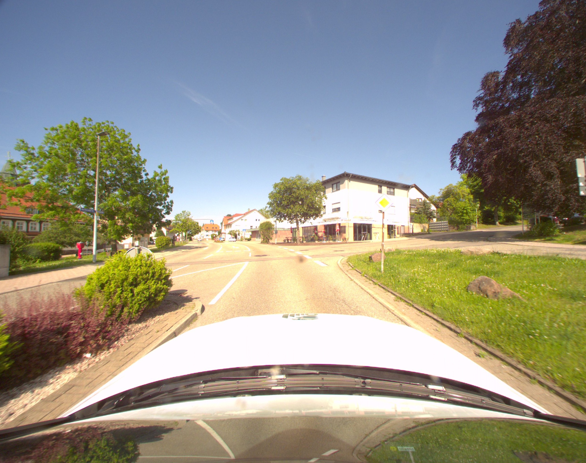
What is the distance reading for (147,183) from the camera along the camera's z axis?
72.8 feet

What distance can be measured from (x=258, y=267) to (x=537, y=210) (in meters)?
21.2

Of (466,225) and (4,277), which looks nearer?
(4,277)

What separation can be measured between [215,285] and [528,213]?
77.7ft

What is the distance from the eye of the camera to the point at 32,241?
9168mm

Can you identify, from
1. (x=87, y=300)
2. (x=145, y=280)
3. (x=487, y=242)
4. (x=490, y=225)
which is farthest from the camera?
(x=490, y=225)

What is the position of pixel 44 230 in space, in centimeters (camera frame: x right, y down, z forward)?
(-5928, 3, 5153)

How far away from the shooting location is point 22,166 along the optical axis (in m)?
14.6

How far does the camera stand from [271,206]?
91.6 feet

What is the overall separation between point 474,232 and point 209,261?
31711 mm

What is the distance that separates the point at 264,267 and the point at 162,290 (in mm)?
6494

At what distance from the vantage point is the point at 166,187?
21.4 metres

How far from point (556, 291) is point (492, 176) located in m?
14.5

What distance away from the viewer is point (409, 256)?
10049mm

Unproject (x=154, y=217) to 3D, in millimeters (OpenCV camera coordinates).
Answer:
(-13229, -1131, 20353)

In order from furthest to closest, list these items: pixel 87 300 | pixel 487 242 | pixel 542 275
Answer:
pixel 487 242
pixel 542 275
pixel 87 300

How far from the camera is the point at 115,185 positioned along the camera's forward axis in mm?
18466

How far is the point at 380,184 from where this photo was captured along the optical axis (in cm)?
3240

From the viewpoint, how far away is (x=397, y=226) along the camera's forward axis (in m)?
33.8

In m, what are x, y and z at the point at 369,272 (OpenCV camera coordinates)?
(2.30, 1.34, 7.01)

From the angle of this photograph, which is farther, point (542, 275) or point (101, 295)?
point (542, 275)

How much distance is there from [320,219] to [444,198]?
74.6 feet

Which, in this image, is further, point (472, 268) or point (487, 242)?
point (487, 242)
